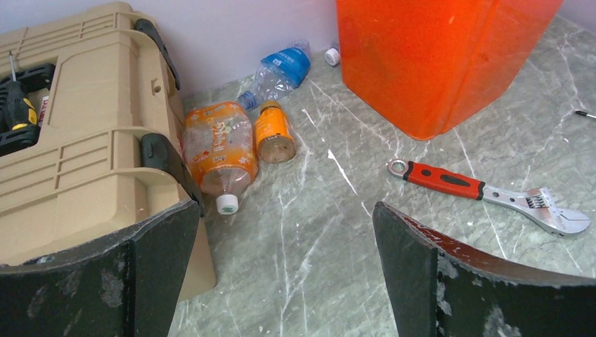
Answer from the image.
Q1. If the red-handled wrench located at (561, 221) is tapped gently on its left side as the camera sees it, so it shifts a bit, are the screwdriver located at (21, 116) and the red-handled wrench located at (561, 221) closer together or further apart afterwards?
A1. further apart

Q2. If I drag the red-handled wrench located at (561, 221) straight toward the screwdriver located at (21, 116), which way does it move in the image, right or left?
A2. left

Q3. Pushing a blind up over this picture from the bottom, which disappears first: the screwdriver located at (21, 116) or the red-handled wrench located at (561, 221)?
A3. the red-handled wrench

